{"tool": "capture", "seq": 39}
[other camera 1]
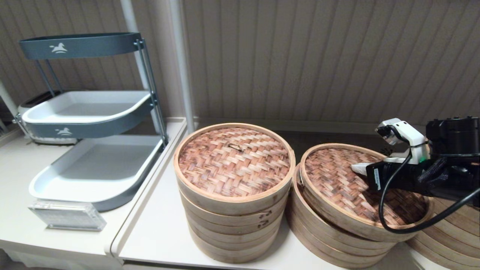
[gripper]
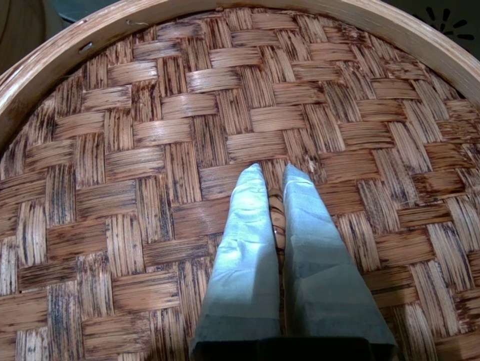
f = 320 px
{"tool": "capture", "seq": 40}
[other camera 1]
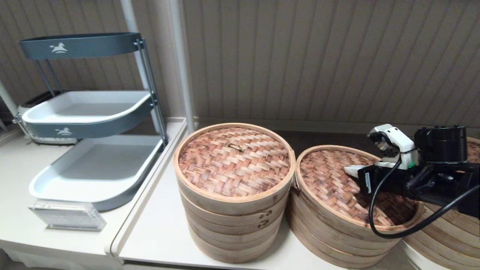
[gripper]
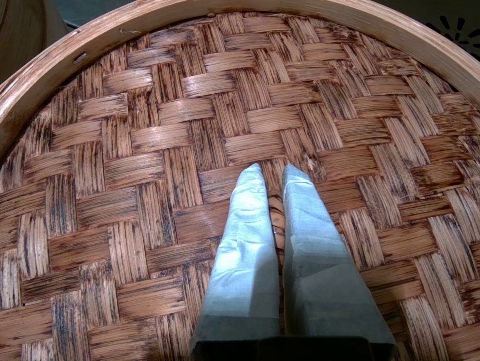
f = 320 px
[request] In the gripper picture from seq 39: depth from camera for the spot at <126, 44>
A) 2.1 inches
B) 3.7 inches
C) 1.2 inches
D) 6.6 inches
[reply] D
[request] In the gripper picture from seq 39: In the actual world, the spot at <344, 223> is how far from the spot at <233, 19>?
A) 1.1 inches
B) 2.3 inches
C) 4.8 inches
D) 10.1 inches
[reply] C
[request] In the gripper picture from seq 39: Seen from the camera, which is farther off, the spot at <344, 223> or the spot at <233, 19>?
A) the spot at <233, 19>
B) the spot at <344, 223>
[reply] A
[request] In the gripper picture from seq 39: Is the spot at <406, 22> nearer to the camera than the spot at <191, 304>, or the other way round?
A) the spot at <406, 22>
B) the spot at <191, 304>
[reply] B
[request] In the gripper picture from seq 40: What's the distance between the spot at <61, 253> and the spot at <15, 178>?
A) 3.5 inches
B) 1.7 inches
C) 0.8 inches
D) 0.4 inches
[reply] B
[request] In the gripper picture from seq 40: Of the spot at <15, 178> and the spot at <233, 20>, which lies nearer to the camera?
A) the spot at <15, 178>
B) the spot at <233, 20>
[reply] A
